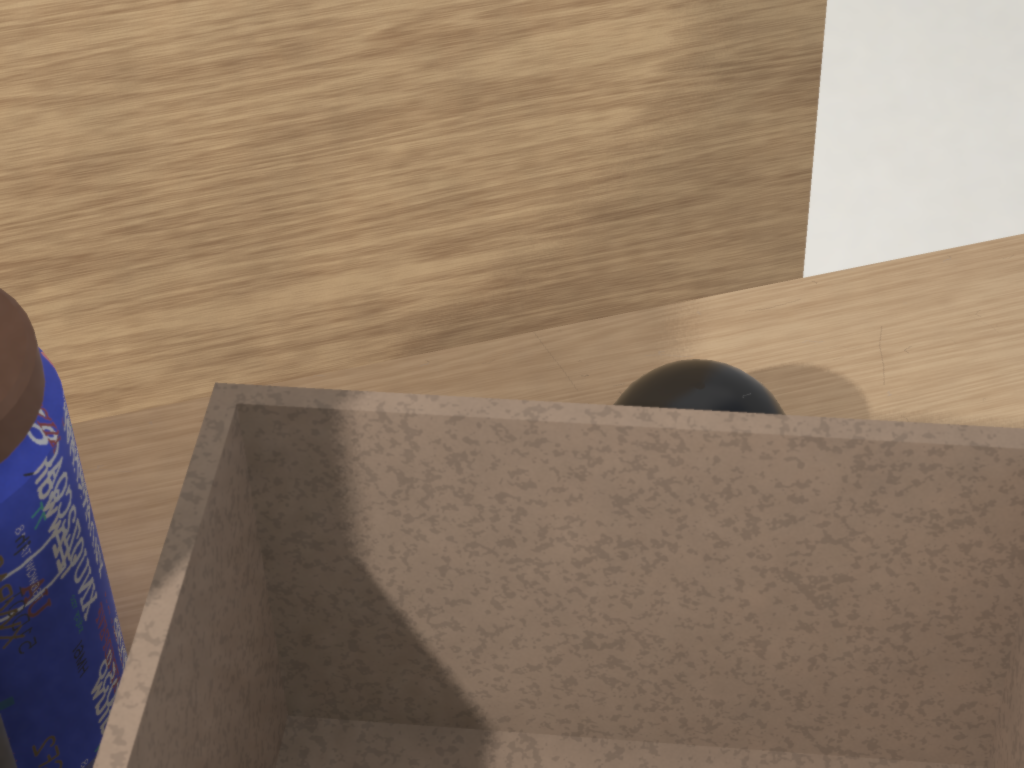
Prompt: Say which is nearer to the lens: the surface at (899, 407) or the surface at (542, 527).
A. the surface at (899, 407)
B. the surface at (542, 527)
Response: B

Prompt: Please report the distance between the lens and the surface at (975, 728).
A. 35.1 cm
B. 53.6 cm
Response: B

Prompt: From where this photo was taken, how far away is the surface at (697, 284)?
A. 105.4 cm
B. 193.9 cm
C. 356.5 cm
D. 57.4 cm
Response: A

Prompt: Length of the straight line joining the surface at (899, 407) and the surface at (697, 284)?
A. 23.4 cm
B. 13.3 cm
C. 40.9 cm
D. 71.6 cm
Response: C

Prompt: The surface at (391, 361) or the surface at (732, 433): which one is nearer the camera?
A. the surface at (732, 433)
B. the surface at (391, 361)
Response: A

